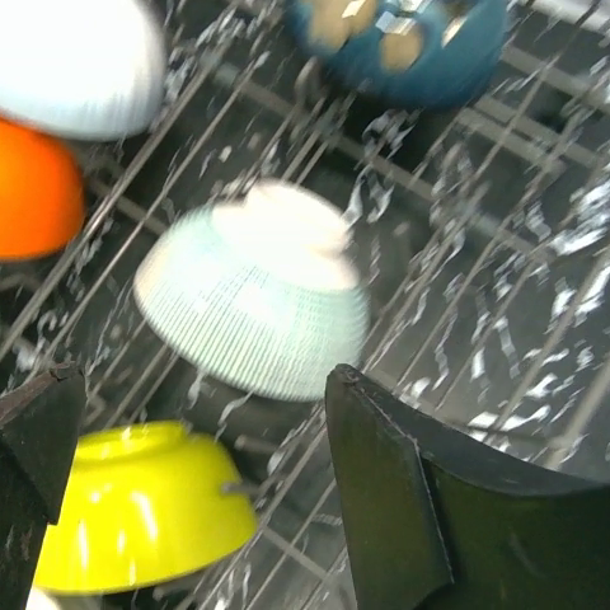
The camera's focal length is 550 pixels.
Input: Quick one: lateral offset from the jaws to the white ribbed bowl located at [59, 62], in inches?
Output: left by 3 inches
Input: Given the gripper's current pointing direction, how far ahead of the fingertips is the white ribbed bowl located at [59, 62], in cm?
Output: 18 centimeters
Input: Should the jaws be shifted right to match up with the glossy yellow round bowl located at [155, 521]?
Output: no
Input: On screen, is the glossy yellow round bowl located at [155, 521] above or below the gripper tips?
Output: below
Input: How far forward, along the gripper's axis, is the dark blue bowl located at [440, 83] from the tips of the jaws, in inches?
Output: 7 inches
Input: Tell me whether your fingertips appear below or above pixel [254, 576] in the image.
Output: above
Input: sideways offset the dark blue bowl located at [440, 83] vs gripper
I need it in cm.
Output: right by 11 centimeters
